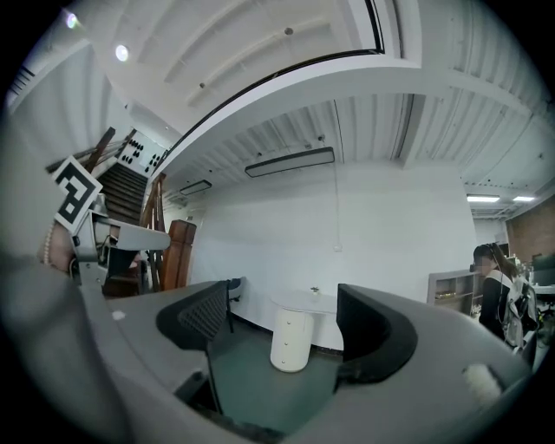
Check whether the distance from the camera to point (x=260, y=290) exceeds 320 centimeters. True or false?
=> false
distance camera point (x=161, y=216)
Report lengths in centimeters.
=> approx. 118.5 centimeters
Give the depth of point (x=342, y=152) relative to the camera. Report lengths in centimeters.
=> approx. 148.7 centimeters
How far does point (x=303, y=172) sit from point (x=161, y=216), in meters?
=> approx. 2.013 meters
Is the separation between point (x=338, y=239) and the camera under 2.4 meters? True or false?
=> true
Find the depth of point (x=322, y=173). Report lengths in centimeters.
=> approx. 181.4 centimeters
